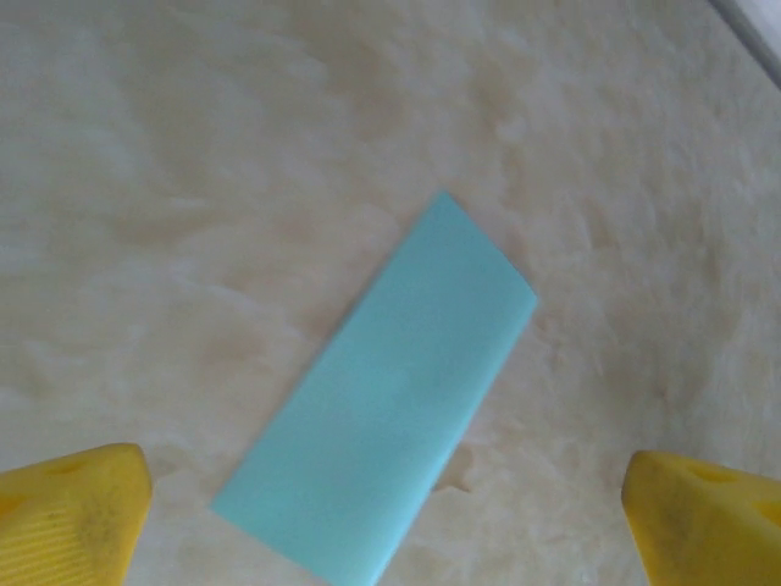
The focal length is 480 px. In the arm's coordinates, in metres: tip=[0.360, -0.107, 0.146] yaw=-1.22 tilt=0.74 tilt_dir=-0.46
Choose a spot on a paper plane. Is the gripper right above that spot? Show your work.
Paper plane: at (385, 409)
Going straight down, the gripper lands at: (214, 385)
Gap right in the picture ≈ 0.085 m
Gap up in the picture ≈ -0.018 m
Picture right, in the arm's axes = (cos(yaw), sin(yaw)) = (cos(-1.22), sin(-1.22)) = (0.344, -0.939)
Picture up, in the arm's axes = (-sin(yaw), cos(yaw)) = (0.939, 0.344)
Move = gap right * picture right + gap up * picture up = 0.085 * (0.344, -0.939) + (-0.018) * (0.939, 0.344) = (0.012, -0.086) m
New position = tip + move = (0.360, -0.107) + (0.012, -0.086) = (0.372, -0.193) m
Distance to move = sqrt(0.012^2 + (-0.086)^2) = 0.087 m
Lined up (within 0.02 m)? 0.087 >= 0.02, so no
